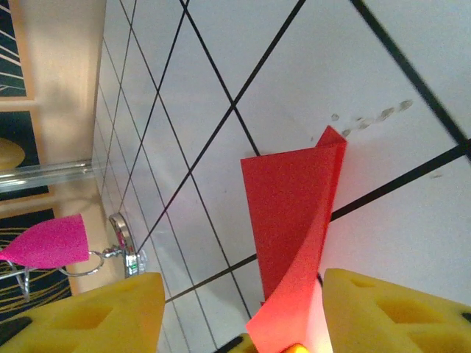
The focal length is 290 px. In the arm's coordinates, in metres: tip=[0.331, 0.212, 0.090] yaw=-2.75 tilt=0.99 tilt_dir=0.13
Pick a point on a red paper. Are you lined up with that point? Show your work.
Red paper: at (290, 185)
Where the gripper would land if lowered vertically: (378, 228)
Offset right in the image ≈ -0.053 m
Offset up in the image ≈ 0.010 m
Image right, in the arm's axes = (cos(yaw), sin(yaw)) = (cos(-2.75), sin(-2.75)) = (-0.924, -0.382)
Image up, in the arm's axes = (-sin(yaw), cos(yaw)) = (0.382, -0.924)
Move = offset right × image right + offset up × image up = -0.053 × (-0.924, -0.382) + 0.010 × (0.382, -0.924) = (0.053, 0.011) m
New position = tip + move = (0.331, 0.212) + (0.053, 0.011) = (0.384, 0.223) m
Length of the move = √(0.053² + 0.011²) = 0.054 m
Lined up (within 0.02 m)? 0.054 ≥ 0.02, so no
